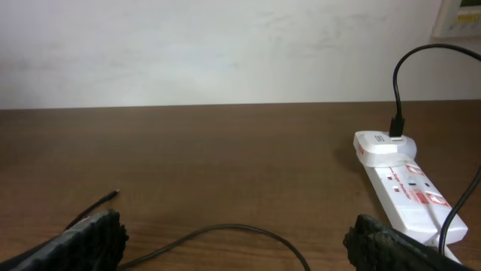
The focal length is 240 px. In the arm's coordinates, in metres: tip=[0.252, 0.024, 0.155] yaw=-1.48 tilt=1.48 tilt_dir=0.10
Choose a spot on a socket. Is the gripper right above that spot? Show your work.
Socket: pixel (401, 187)
Spot straight below the gripper: below the image
Error right in the image ≈ 0.192 m
Error up in the image ≈ 0.166 m
Image right, in the arm's axes = (cos(yaw), sin(yaw)) = (cos(-1.48), sin(-1.48)) = (0.091, -0.996)
Image up, in the arm's axes = (-sin(yaw), cos(yaw)) = (0.996, 0.091)
Move = error right × image right + error up × image up = 0.192 × (0.091, -0.996) + 0.166 × (0.996, 0.091) = (0.183, -0.176) m
New position = tip + move = (0.252, 0.024) + (0.183, -0.176) = (0.435, -0.152) m
Length of the move = √(0.183² + (-0.176)²) = 0.254 m
Lined up (within 0.02 m)? 0.254 ≥ 0.02, so no
